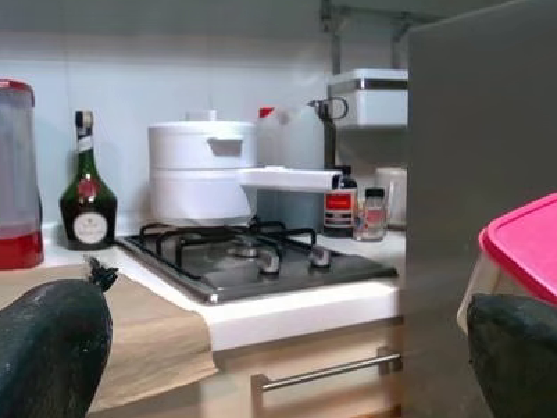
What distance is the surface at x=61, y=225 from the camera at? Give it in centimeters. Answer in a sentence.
In camera coordinates, the surface at x=61, y=225 has a depth of 97.9cm.

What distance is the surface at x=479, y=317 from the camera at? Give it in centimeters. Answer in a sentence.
In camera coordinates, the surface at x=479, y=317 has a depth of 9.9cm.

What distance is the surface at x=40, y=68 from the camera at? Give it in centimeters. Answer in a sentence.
In camera coordinates, the surface at x=40, y=68 has a depth of 94.4cm.

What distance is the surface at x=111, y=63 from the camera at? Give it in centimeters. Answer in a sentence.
In camera coordinates, the surface at x=111, y=63 has a depth of 100.1cm.

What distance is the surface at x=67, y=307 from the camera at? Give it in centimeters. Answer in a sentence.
In camera coordinates, the surface at x=67, y=307 has a depth of 8.1cm.

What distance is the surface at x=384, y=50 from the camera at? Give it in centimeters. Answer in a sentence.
In camera coordinates, the surface at x=384, y=50 has a depth of 129.5cm.

